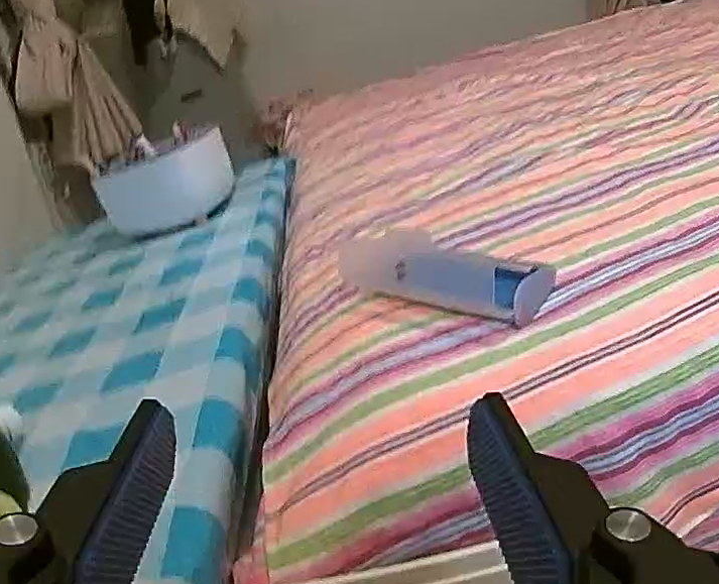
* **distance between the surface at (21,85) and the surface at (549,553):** 194.1 centimetres
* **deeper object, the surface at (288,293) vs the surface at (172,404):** the surface at (288,293)
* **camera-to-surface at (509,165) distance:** 65.1 centimetres
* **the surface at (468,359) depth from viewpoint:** 37.5 centimetres
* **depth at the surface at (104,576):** 8.0 centimetres
